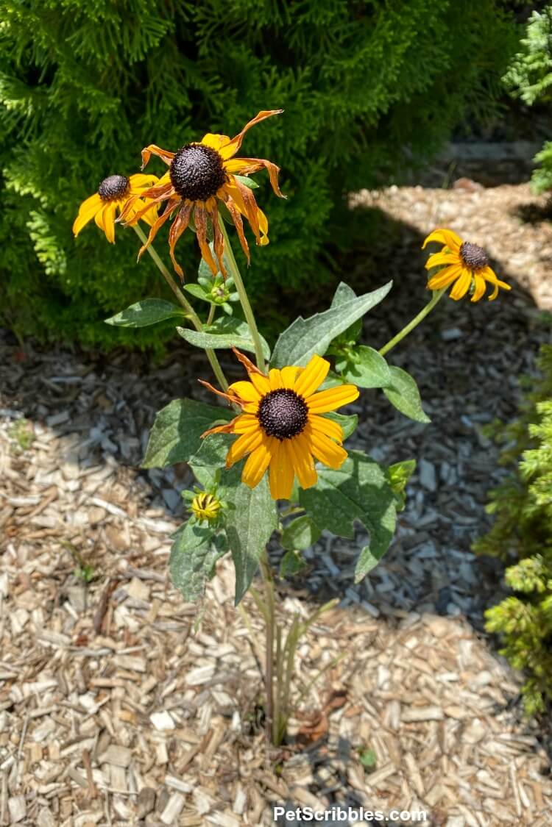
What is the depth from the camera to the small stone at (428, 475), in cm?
100.9
